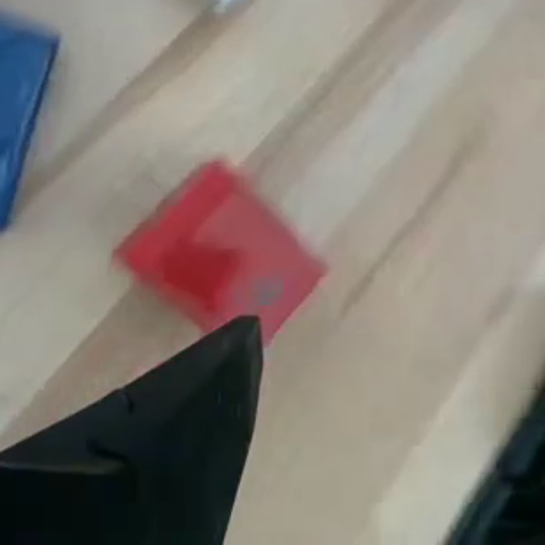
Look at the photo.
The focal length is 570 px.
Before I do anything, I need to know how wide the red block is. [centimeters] 5.5 cm
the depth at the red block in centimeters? 18.5 cm
